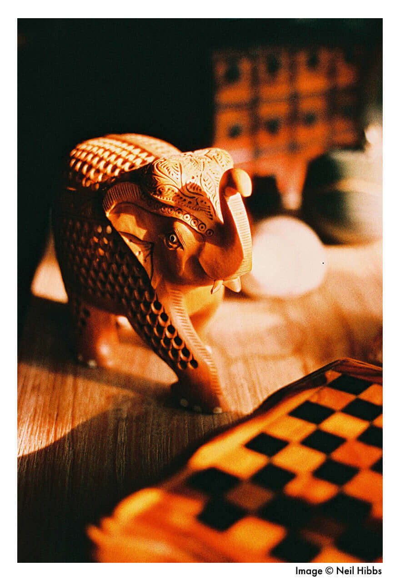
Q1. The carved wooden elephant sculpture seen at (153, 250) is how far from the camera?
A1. Approximately 41.9 centimetres.

